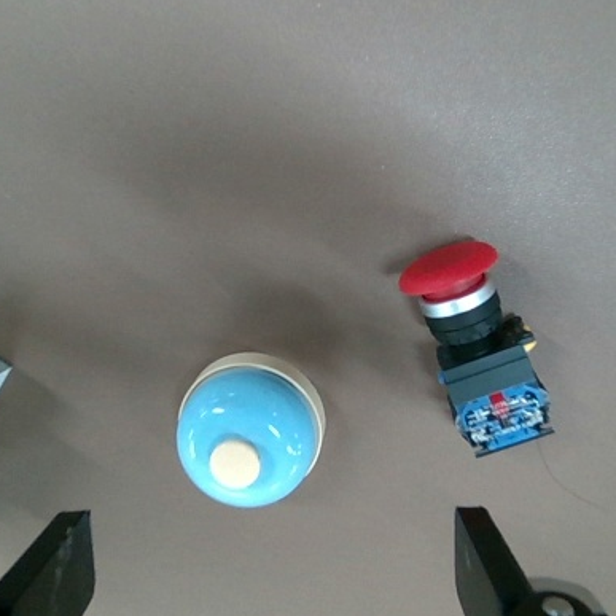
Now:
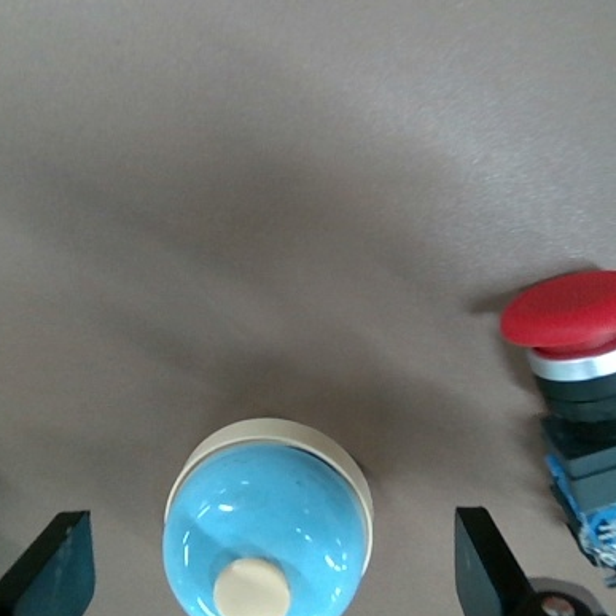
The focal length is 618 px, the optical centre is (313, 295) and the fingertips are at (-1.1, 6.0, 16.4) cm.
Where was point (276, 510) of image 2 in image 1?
[252, 411]
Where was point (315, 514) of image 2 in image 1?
[280, 416]
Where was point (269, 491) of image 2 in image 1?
[248, 399]
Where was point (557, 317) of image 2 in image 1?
[435, 275]
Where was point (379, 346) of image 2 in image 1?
[322, 297]
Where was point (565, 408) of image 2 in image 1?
[440, 336]
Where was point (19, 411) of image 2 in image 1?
[74, 352]
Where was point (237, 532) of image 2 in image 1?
[226, 425]
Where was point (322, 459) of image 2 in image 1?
[284, 378]
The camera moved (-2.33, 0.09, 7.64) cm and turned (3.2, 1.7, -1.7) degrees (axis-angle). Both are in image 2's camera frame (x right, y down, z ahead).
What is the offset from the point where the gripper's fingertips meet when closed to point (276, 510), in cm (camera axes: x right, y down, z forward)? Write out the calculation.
Same point in image 1: (252, 411)
Lens distortion: small
Corrected for the turn = (252, 411) rotated by (-3.2, -1.7, 1.7) degrees = (229, 445)
Parallax in y = 445 - 510 = -65 px
Pixels from centre = 445 - 295 = 150 px
Depth = (focal length * move down - pixels from centre * move ahead) / parallax = (618 * 0.09 - 150 * 7.64) / (-65) = (55.62 - 1146) / (-65) = -1090.38 / (-65) = 16.8 cm
Right of the camera = (x - centre x) * depth / focal length = (276 - 313) * 16.8 / 618 = -1.0 cm
Down from the camera = (y - centre y) * depth / focal length = (510 - 295) * 16.8 / 618 = 5.8 cm
Offset = (right, down, depth) - fingertips = (-1.0, 5.8, 16.8) - (-1.1, 6.0, 16.4) = (0.1, -0.2, 0.4) cm
Is that point where the fingertips would close? yes
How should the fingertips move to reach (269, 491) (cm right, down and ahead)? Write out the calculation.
Same point in image 1: (248, 399)
Lens distortion: small
Corrected for the turn = (248, 399) rotated by (-3.2, -1.7, 1.7) degrees = (225, 433)
Parallax in y = 433 - 491 = -58 px
Pixels from centre = 433 - 295 = 138 px
Depth = (focal length * move down - pixels from centre * move ahead) / parallax = (618 * 0.09 - 138 * 7.64) / (-58) = (55.62 - 1054.32) / (-58) = -998.7 / (-58) = 17.2 cm
Right of the camera = (x - centre x) * depth / focal length = (269 - 313) * 17.2 / 618 = -1.2 cm
Down from the camera = (y - centre y) * depth / focal length = (491 - 295) * 17.2 / 618 = 5.5 cm
Offset = (right, down, depth) - fingertips = (-1.2, 5.5, 17.2) - (-1.1, 6.0, 16.4) = (-0.1, -0.5, 0.8) cm
Is that point where the fingertips would close? maybe
